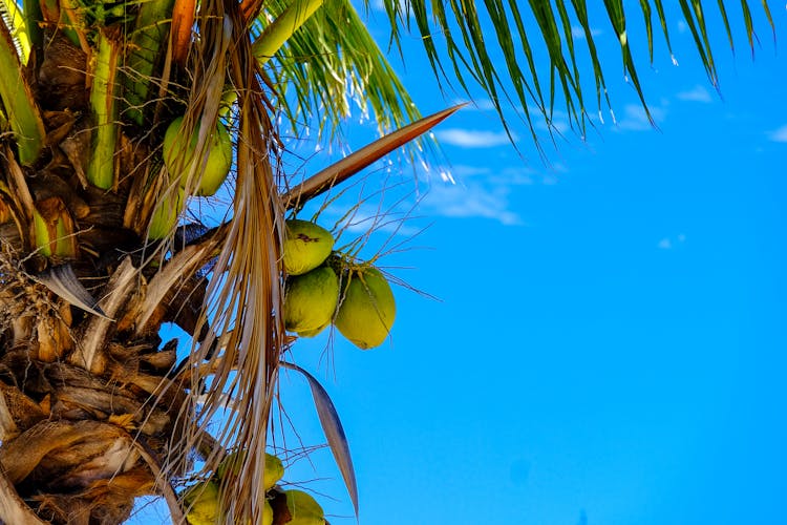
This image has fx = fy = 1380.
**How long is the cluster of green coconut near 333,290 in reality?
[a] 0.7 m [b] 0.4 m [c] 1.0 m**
b

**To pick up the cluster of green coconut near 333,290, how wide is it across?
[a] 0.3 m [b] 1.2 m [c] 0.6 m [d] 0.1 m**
a

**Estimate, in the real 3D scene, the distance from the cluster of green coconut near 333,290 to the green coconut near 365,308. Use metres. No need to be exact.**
0.1 m.

